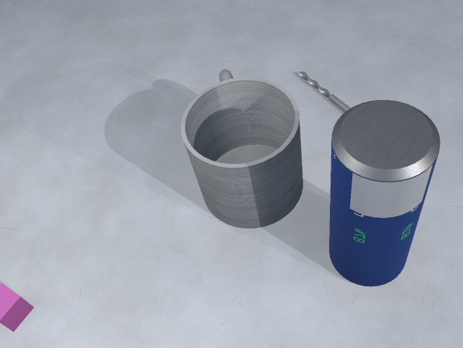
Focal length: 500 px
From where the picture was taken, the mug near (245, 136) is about 16.5 inches away.
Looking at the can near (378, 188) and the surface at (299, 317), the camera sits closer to the can near (378, 188).
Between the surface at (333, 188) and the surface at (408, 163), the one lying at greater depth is the surface at (333, 188).
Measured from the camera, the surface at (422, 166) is 9.5 inches away.
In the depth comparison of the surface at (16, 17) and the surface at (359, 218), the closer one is the surface at (359, 218).
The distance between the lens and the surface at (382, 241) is 11.4 inches.
